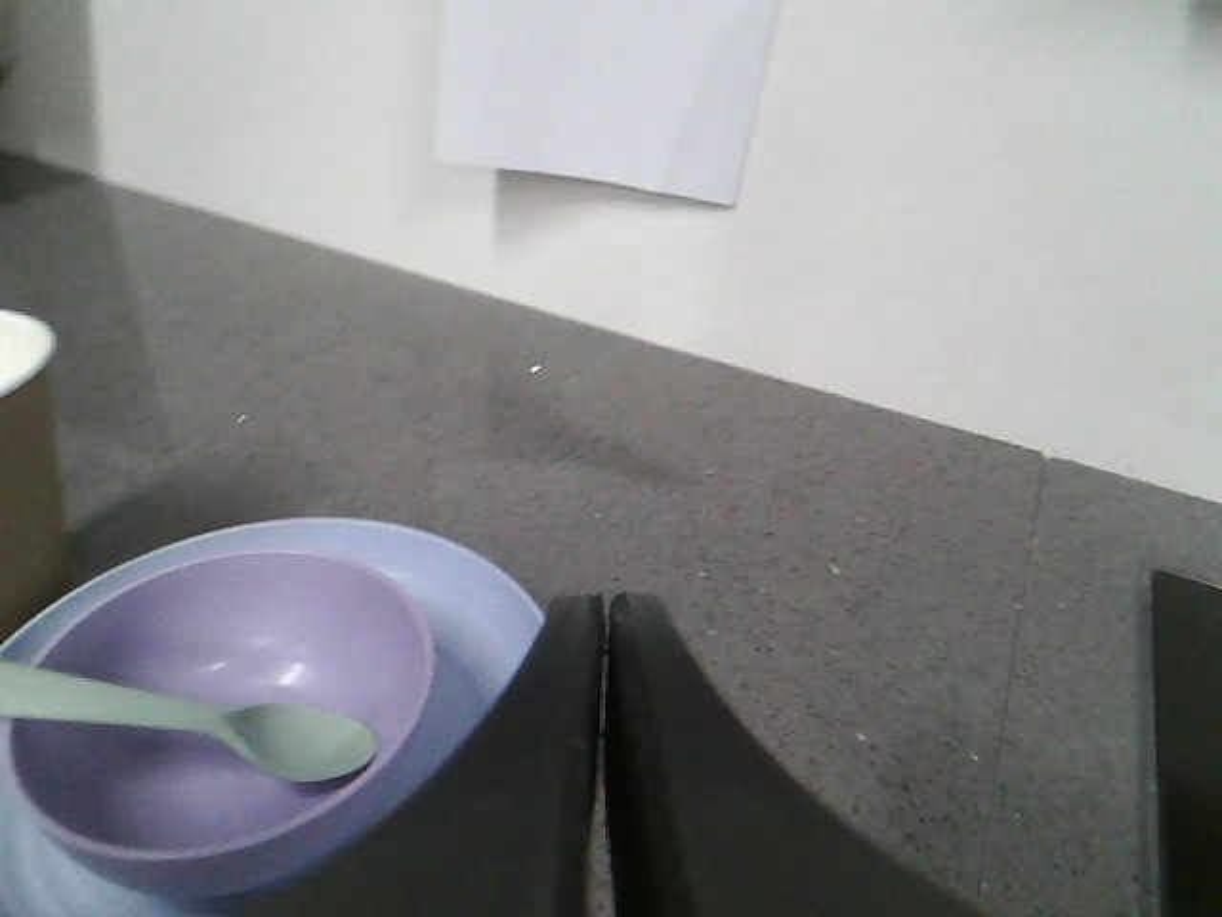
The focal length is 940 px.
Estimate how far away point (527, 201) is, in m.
0.707
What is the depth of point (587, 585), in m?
0.478
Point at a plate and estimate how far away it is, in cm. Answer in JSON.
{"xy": [485, 621], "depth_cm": 42.2}
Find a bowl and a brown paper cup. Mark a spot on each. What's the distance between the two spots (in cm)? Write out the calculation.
Bowl: pixel (163, 812), depth ≈ 33.9 cm
Brown paper cup: pixel (31, 497), depth ≈ 37.9 cm
Difference across the image ≈ 13.0 cm
Depth difference = 37.9 − 33.9 = 4.0 cm
Straight-line distance = √(difference across the image² + depth difference²) = √(13.0² + 4.0²) = 13.6 cm
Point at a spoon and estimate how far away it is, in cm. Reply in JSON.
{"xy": [298, 744], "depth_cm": 35.4}
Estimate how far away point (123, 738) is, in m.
0.352
